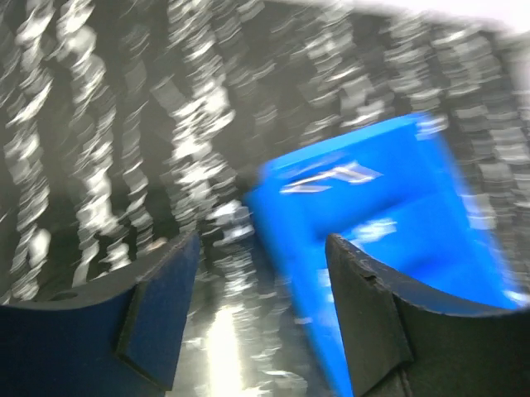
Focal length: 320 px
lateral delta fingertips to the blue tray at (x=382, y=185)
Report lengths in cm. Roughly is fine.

15 centimetres right

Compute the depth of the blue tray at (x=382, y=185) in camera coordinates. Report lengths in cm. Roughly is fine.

approx. 40 centimetres

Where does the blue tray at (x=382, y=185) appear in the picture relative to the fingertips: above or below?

above

